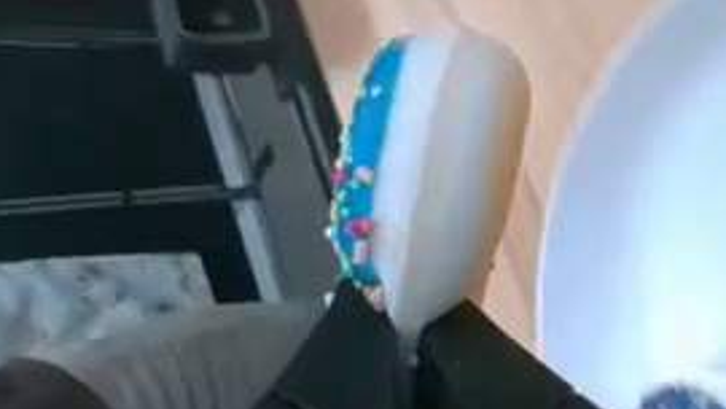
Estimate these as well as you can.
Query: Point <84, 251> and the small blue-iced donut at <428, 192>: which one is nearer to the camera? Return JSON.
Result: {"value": "small blue-iced donut at <428, 192>"}
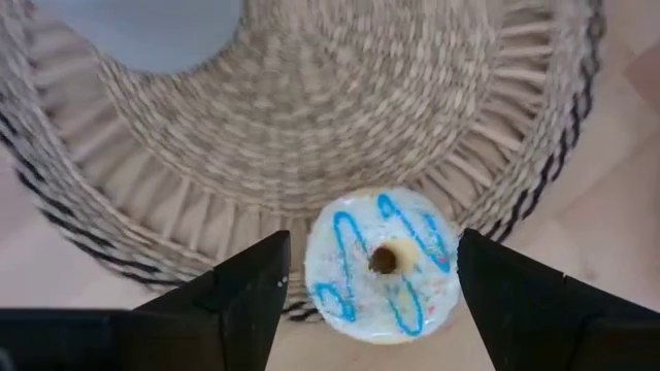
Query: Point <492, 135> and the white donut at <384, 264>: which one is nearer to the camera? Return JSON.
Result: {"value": "white donut at <384, 264>"}
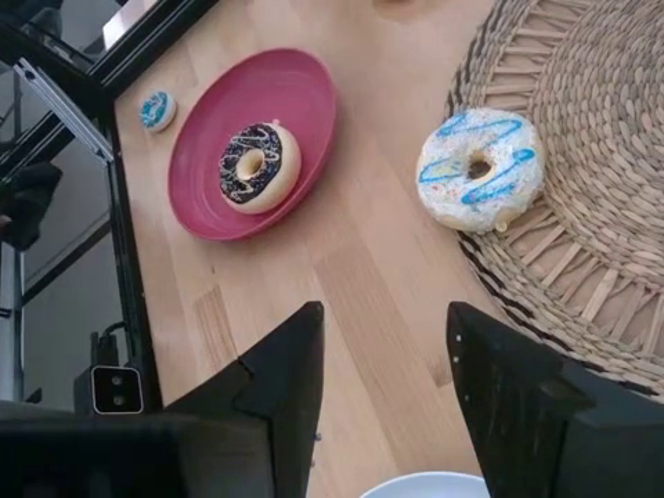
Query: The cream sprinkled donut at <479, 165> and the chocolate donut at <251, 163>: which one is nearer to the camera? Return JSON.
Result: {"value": "cream sprinkled donut"}
